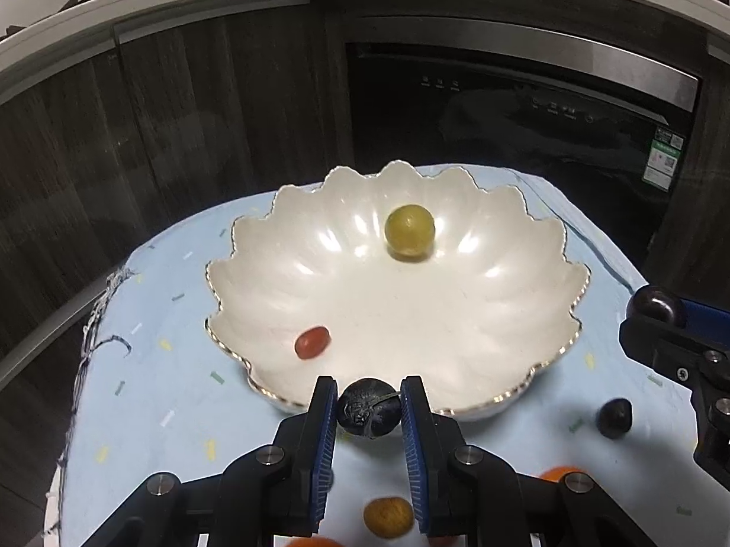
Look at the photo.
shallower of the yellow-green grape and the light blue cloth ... the light blue cloth
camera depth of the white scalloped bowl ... 28.7 cm
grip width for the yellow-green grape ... 4.6 cm
